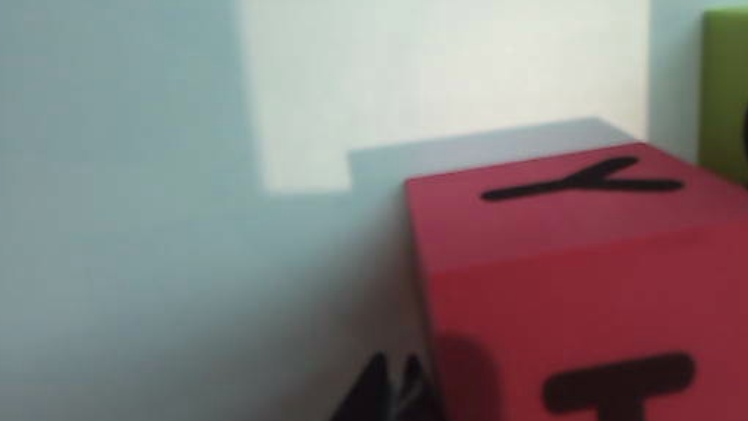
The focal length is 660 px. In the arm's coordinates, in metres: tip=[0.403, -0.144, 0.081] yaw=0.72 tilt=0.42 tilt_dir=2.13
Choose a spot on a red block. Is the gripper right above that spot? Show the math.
Red block: pixel (616, 319)
Spot straight below the gripper: (399, 277)
Gap right in the image: about 0.030 m
Gap up in the image: about 0.012 m, after correcting for the viewing angle (in raw pixels, the point is below the landing spot)
Image right, in the arm's axes = (cos(yaw), sin(yaw)) = (cos(0.72), sin(0.72)) = (0.752, 0.659)
Image up, in the arm's axes = (-sin(yaw), cos(yaw)) = (-0.659, 0.752)
Move = gap right * image right + gap up * image up = 0.030 * (0.752, 0.659) + 0.012 * (-0.659, 0.752) = (0.015, 0.029) m
New position = tip + move = (0.403, -0.144) + (0.015, 0.029) = (0.418, -0.115) m
Distance to move = sqrt(0.015^2 + 0.029^2) = 0.033 m
Lined up (within 0.02 m)? 0.033 >= 0.02, so no
